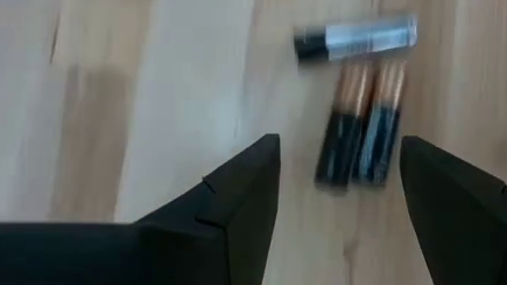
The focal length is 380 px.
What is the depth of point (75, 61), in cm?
16.2
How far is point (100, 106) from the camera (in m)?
0.16
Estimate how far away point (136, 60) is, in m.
0.16
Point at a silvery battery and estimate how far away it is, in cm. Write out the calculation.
Location: (354, 40)
Endpoints: (295, 48), (416, 29)
Size in pixels = √((416 - 295)² + (48 - 29)²) = 122 px
True size ≈ 5.3 cm
Depth = focal length × true size / size in pixels = 380 × 5.3 / 122 = 16.5 cm
